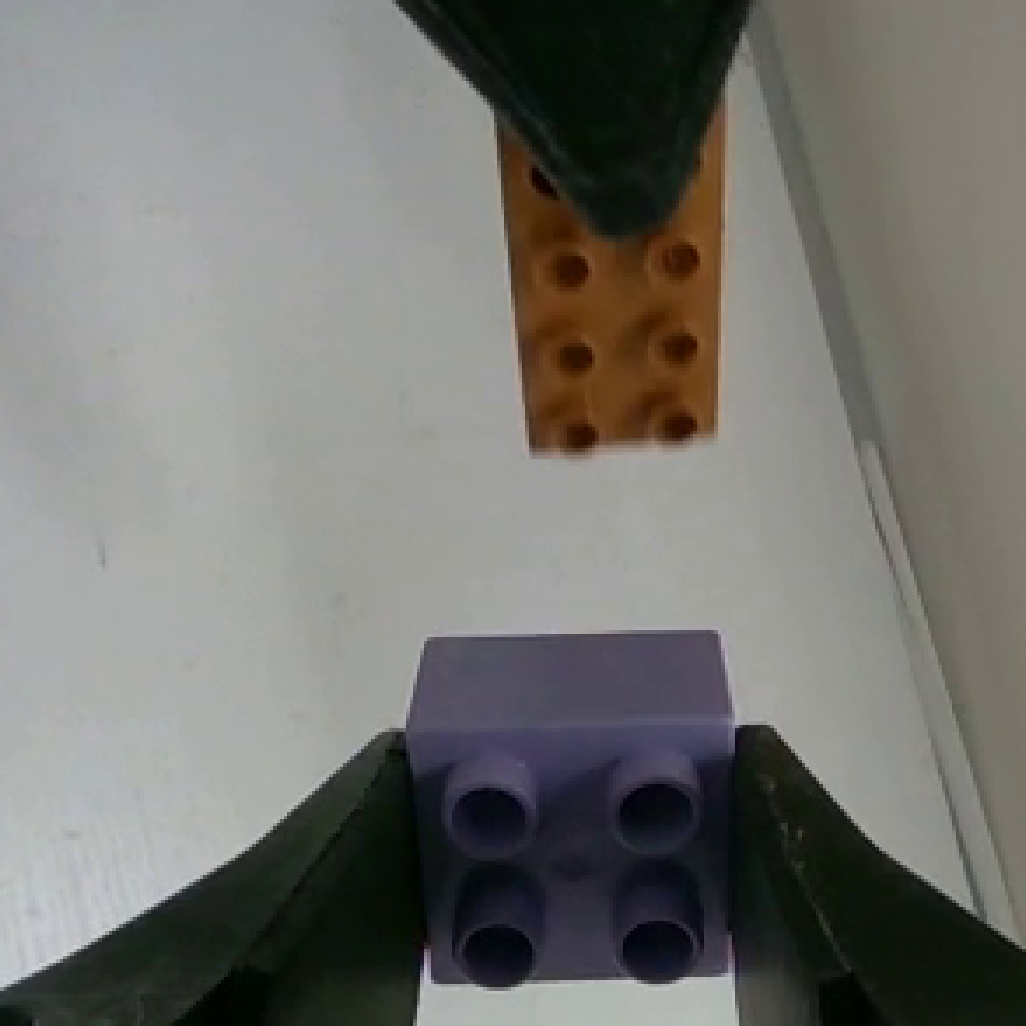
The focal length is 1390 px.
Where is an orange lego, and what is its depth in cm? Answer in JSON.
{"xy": [607, 309], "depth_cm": 20.8}
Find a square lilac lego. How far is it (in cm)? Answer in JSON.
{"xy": [572, 845], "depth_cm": 13.5}
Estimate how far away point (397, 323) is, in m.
0.41
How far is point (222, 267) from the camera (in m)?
0.39
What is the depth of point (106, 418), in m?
0.36
